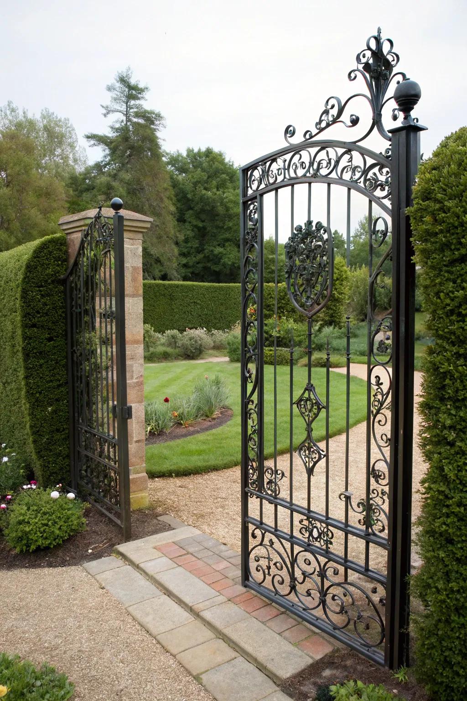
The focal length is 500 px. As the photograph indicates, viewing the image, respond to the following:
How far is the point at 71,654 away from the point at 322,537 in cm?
145

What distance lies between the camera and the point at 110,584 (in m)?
3.33

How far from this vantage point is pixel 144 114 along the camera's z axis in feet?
90.0

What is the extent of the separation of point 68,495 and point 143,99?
2815 cm

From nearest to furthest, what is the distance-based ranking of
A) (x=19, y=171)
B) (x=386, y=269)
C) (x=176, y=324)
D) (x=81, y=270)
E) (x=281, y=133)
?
(x=386, y=269)
(x=281, y=133)
(x=81, y=270)
(x=176, y=324)
(x=19, y=171)

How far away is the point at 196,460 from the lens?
602 cm

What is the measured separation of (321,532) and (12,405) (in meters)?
3.58

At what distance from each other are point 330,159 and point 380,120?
362mm

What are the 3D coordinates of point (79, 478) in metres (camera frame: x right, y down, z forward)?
(-1.47, 1.22, 4.77)

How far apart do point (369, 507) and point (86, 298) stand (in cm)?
326

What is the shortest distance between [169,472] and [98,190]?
2279cm

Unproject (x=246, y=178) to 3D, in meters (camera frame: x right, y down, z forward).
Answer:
(0.09, -1.10, 3.19)

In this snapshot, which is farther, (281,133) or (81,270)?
(81,270)

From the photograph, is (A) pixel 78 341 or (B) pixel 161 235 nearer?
(A) pixel 78 341

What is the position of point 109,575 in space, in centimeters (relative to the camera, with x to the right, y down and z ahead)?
(-85, 155, 344)

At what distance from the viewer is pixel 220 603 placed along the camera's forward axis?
9.84 ft

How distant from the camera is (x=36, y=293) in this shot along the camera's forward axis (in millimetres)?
4621

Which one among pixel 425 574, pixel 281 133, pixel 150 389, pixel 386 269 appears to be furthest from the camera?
pixel 150 389

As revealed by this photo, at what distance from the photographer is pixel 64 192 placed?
27.3 m

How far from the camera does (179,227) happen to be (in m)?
31.0

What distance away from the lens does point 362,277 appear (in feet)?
10.2

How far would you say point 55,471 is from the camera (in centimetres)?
481
